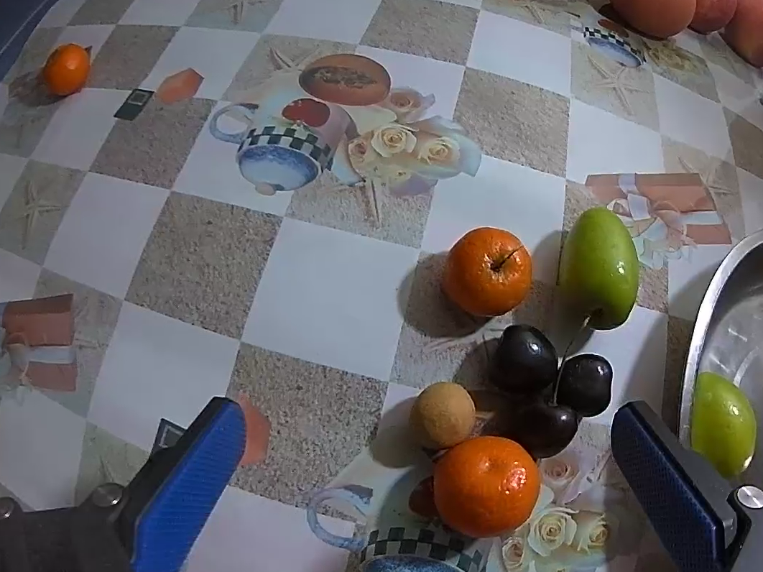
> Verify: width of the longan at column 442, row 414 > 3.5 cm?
nope
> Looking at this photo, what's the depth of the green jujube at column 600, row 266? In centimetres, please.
17.3
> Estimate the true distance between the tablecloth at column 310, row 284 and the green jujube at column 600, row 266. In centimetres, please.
12.5
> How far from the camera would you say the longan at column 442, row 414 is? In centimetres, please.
15.6
